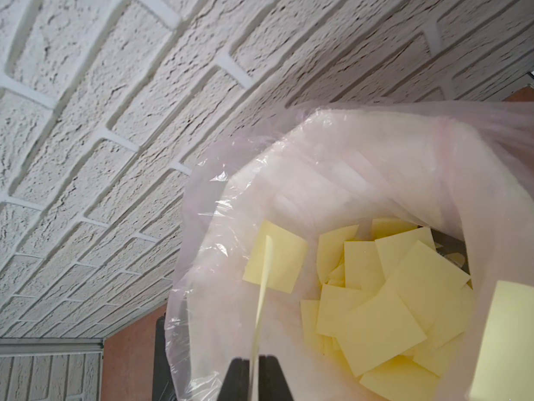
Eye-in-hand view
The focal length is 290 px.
the pale yellow square sticky note seen at (377,330) len:
2.8 inches
the pale yellow square sticky note seen at (377,330) camera range:
10.8 inches
